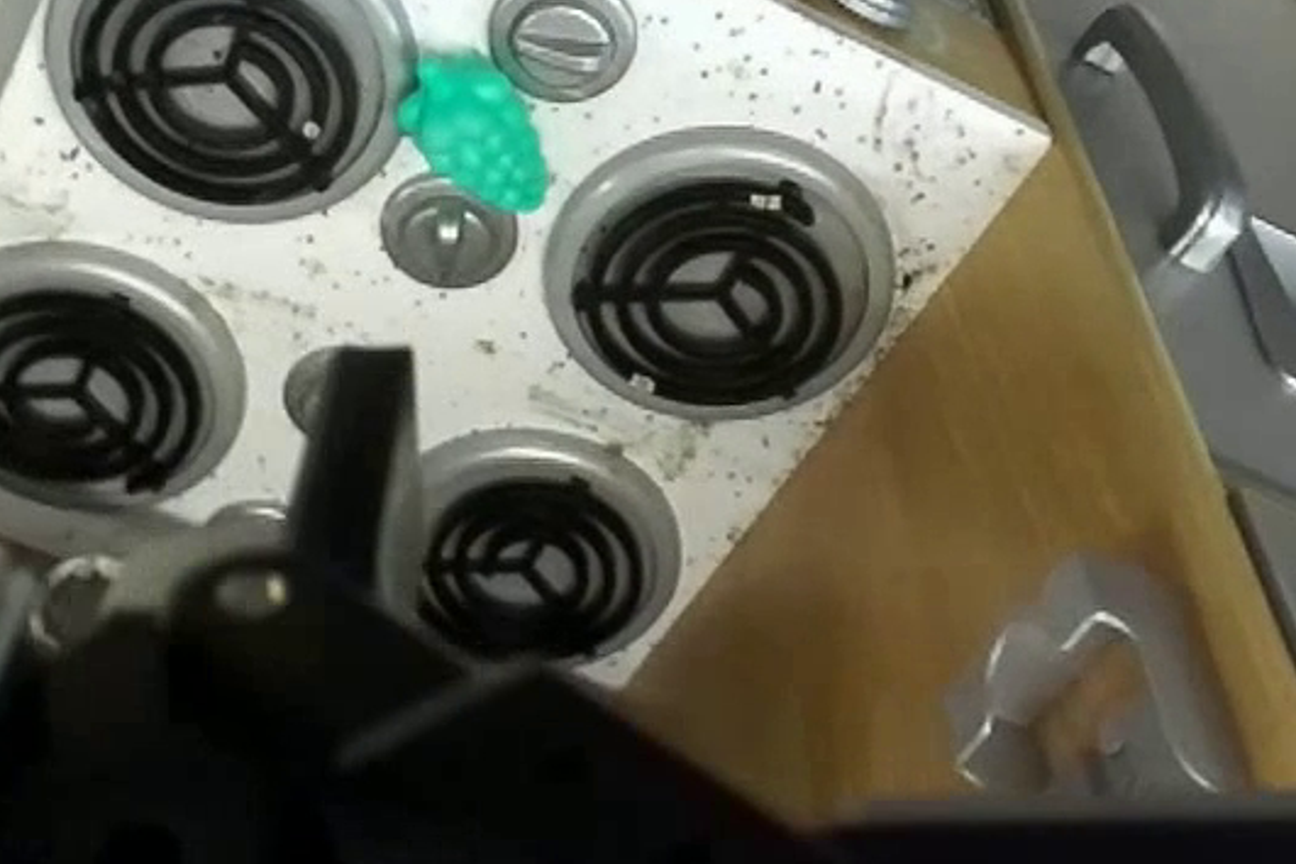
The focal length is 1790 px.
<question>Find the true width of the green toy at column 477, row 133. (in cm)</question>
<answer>4.2 centimeters</answer>
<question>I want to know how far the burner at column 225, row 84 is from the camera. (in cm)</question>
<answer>65.4 centimeters</answer>
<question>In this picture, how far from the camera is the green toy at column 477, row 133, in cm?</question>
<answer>62.5 centimeters</answer>
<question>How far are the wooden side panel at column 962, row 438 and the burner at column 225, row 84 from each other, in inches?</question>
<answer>11.6 inches</answer>
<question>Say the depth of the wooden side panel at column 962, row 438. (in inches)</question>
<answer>25.2 inches</answer>
